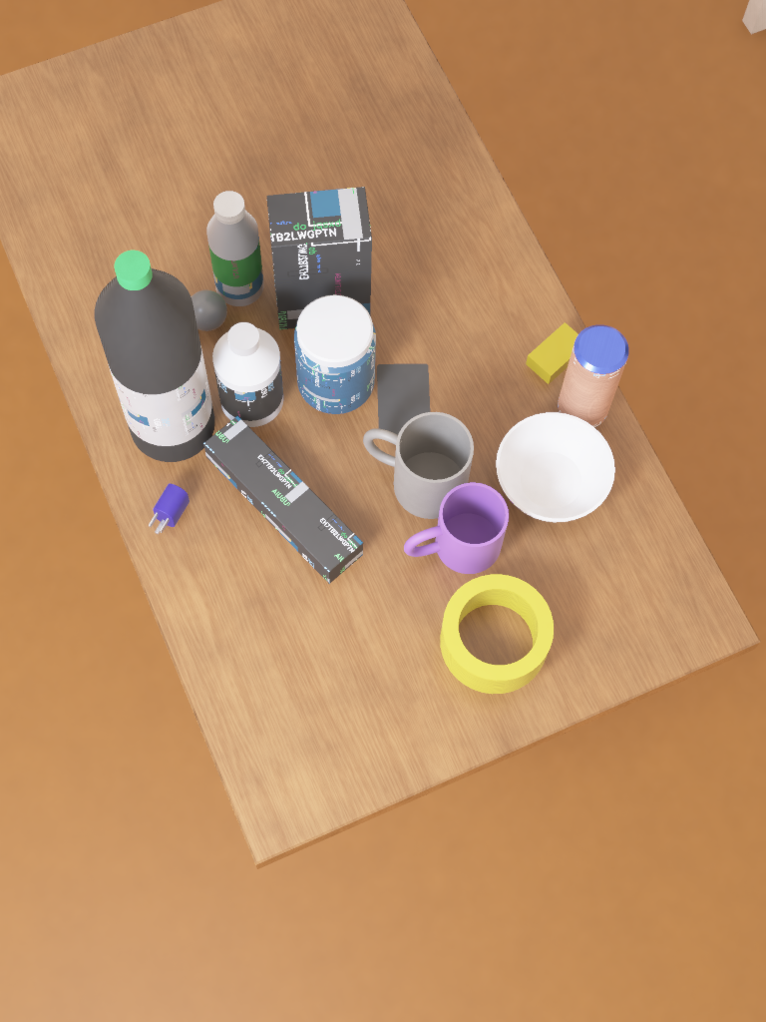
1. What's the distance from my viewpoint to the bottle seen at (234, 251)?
5.0 feet.
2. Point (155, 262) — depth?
5.4 feet.
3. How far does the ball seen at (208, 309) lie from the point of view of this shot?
5.2 feet.
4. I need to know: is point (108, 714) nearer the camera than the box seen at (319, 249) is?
No.
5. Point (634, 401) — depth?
7.7 feet.
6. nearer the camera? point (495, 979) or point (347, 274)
Point (347, 274).
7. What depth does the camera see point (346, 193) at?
4.9 feet.
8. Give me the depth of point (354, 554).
4.9 feet.
